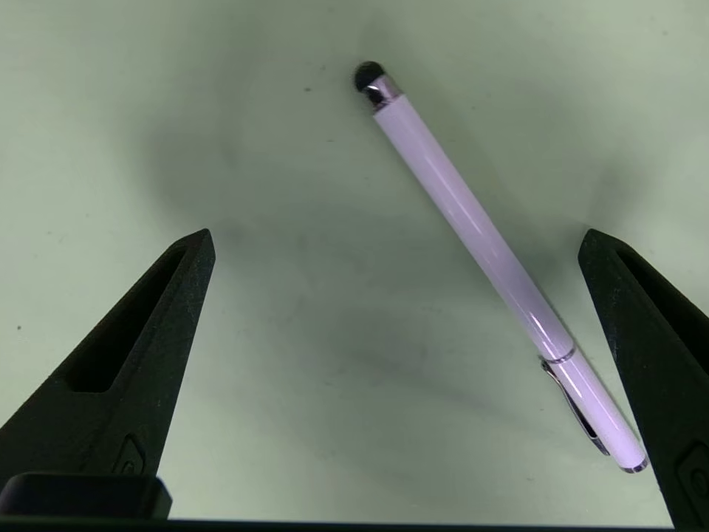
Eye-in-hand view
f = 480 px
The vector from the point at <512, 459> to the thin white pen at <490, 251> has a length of 73 mm.
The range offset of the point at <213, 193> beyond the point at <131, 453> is 62 mm.
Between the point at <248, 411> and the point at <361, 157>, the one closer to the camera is the point at <361, 157>.
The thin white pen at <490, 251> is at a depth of 132 mm.
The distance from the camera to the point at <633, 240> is 127 mm.
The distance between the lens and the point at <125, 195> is 139 mm.
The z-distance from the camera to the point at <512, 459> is 157 mm.
